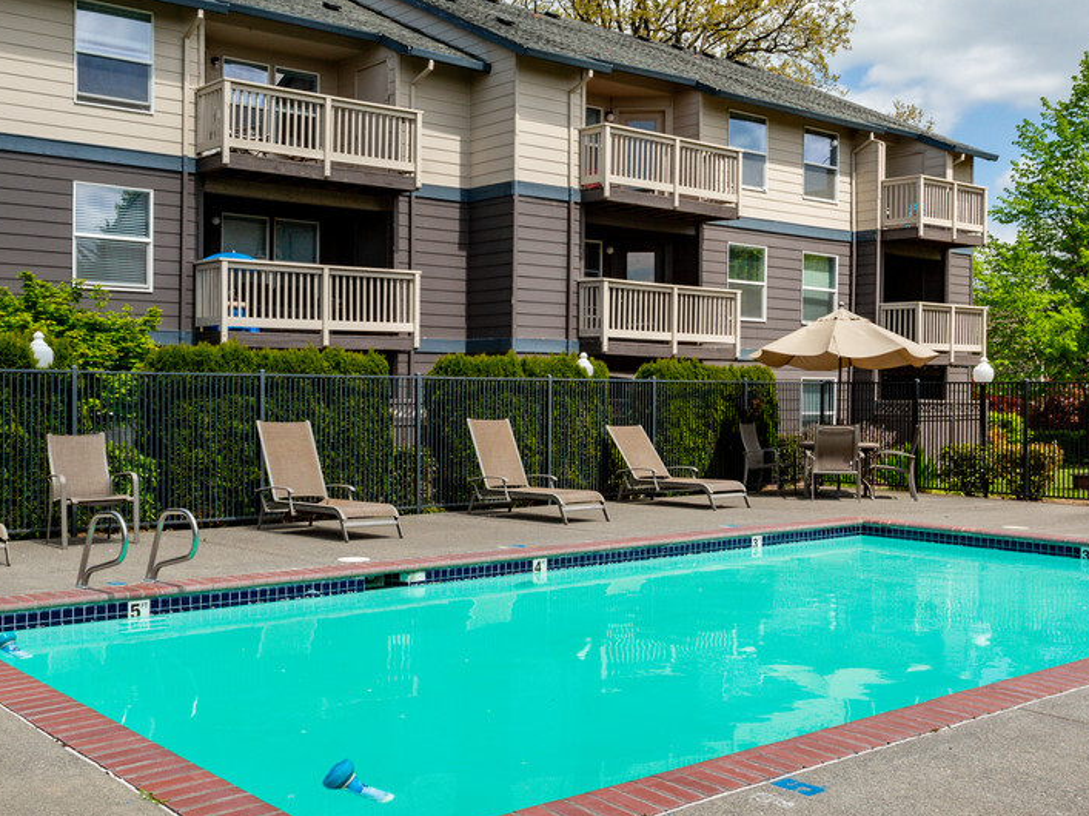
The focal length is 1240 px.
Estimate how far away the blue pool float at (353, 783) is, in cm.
586.7
